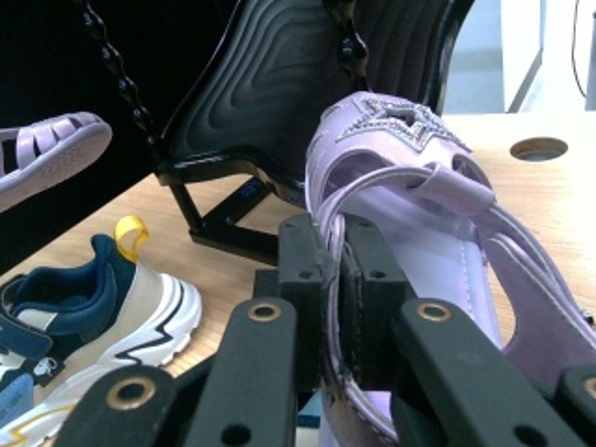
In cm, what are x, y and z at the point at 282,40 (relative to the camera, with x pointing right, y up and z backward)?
(-1.5, 17.8, -39.1)

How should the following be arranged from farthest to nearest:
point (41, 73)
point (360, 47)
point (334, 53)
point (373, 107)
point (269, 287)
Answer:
point (41, 73) > point (334, 53) > point (360, 47) > point (373, 107) > point (269, 287)

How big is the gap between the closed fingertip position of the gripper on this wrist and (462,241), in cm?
5.1

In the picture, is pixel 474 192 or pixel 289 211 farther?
pixel 289 211

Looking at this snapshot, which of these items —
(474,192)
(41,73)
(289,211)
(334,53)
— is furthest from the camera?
(41,73)

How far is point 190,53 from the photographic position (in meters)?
1.455

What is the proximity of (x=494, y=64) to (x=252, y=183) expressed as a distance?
56.86 inches

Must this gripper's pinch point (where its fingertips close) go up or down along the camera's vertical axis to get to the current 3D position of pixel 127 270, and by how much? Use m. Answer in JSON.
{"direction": "down", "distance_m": 0.028}

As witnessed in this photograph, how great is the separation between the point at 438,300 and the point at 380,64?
0.869 feet

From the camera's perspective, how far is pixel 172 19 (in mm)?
1381

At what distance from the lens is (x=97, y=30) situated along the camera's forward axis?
0.339 metres

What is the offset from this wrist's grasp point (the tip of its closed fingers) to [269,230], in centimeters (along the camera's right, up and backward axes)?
(-3.7, -0.1, -31.7)

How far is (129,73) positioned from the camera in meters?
1.285

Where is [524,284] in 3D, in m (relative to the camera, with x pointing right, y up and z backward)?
(0.063, -0.017, -0.114)

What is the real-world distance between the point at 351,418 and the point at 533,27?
230.1 cm

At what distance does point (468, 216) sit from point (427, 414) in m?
0.076

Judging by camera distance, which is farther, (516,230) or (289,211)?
(289,211)

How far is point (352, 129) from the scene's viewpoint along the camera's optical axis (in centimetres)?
13.9

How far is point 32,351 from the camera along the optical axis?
0.267 meters

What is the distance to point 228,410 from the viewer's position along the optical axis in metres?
0.050

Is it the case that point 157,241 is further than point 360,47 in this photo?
Yes

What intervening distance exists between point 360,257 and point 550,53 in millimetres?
2398

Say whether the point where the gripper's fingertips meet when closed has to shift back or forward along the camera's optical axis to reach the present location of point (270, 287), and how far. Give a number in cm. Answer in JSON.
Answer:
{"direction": "back", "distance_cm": 2.4}

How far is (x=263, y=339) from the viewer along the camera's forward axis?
0.210 feet

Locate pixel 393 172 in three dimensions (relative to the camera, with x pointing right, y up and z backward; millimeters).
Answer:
(27, 14, -113)

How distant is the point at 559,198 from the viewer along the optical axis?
33.8cm

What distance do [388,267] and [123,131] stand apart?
1340 millimetres
